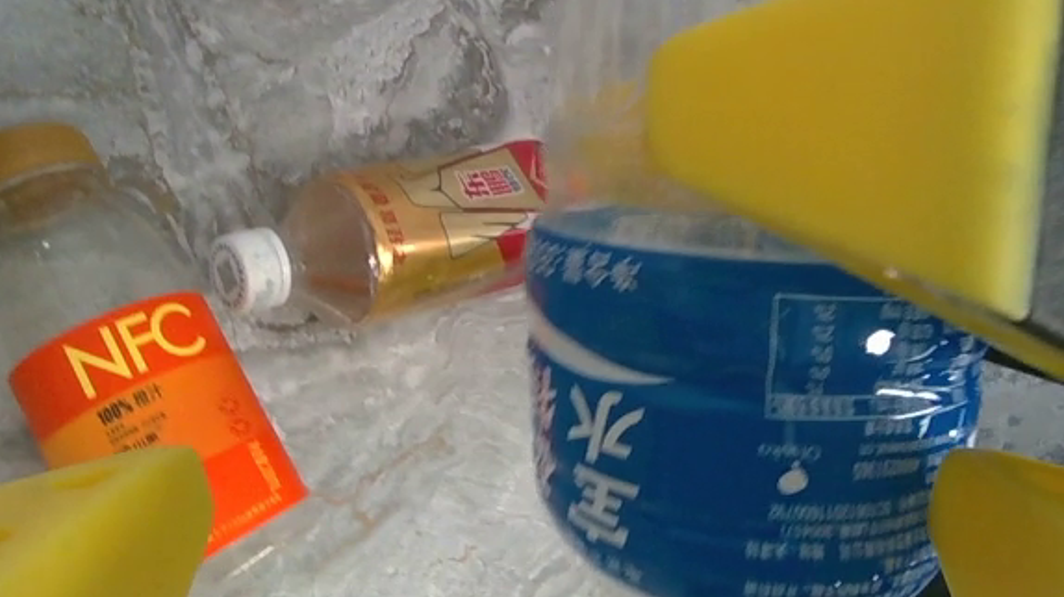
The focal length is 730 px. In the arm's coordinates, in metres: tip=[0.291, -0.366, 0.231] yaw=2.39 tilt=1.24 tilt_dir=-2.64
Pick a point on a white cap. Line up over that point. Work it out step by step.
White cap: at (249, 260)
Spot straight below the gripper: (567, 489)
Offset right in the picture ~ -0.007 m
Offset up in the picture ~ 0.118 m
Picture right, in the arm's axes = (cos(yaw), sin(yaw)) = (cos(2.39), sin(2.39)) = (-0.731, 0.683)
Picture up, in the arm's axes = (-sin(yaw), cos(yaw)) = (-0.683, -0.731)
Move = offset right * picture right + offset up * picture up = -0.007 * (-0.731, 0.683) + 0.118 * (-0.683, -0.731) = (-0.075, -0.091) m
Target = tip + move = (0.291, -0.366) + (-0.075, -0.091) = (0.216, -0.457) m
Distance to move = sqrt((-0.075)**2 + (-0.091)**2) = 0.118 m
Lined up already (within 0.02 m)? 0.118 >= 0.02, so no
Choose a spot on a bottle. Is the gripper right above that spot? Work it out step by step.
Bottle: at (114, 349)
Spot straight below the gripper: (567, 489)
Offset right in the picture ~ -0.037 m
Offset up in the picture ~ 0.068 m
Picture right, in the arm's axes = (cos(yaw), sin(yaw)) = (cos(2.39), sin(2.39)) = (-0.731, 0.683)
Picture up, in the arm's axes = (-sin(yaw), cos(yaw)) = (-0.683, -0.731)
Move = offset right * picture right + offset up * picture up = -0.037 * (-0.731, 0.683) + 0.068 * (-0.683, -0.731) = (-0.019, -0.075) m
Target = tip + move = (0.291, -0.366) + (-0.019, -0.075) = (0.272, -0.441) m
Distance to move = sqrt((-0.019)**2 + (-0.075)**2) = 0.077 m
Lined up (within 0.02 m)? 0.077 >= 0.02, so no
